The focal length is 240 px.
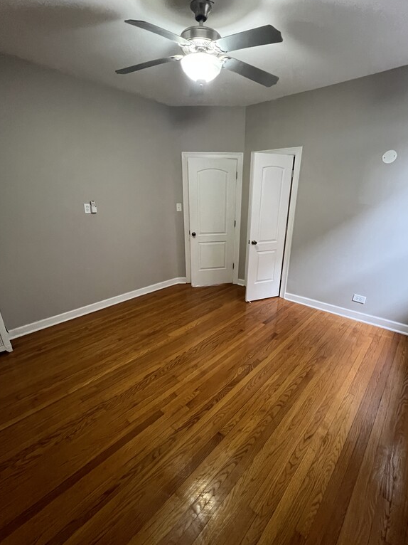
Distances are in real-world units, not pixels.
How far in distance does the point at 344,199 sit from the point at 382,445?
8.19 feet

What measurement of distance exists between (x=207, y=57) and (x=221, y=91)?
4.86ft

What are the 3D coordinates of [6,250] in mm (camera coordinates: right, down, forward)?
(-2007, -215, 2558)

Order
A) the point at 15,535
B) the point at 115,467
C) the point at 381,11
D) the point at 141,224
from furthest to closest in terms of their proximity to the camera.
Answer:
the point at 141,224
the point at 381,11
the point at 115,467
the point at 15,535

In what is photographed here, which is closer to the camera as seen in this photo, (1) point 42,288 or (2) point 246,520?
(2) point 246,520

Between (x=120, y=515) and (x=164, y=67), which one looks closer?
(x=120, y=515)

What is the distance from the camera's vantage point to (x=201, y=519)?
112cm

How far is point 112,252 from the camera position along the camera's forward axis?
339cm

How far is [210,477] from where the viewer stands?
1307mm

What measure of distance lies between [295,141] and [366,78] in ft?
2.79

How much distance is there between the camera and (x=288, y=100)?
314cm

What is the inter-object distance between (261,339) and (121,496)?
180 cm

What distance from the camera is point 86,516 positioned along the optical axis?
1153mm

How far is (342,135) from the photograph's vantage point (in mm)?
2807

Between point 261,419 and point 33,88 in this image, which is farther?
point 33,88

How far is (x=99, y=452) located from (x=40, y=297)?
2028 mm

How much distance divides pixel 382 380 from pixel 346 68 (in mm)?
2925

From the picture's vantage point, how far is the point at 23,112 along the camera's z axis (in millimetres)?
2499

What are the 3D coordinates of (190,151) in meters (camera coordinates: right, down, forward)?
(-0.20, -1.80, 3.78)

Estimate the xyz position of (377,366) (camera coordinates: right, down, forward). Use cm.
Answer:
(163, 89, 215)

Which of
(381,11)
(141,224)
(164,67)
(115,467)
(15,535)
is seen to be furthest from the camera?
(141,224)

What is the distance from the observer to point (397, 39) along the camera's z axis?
76.2 inches

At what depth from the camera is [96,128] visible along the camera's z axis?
300cm
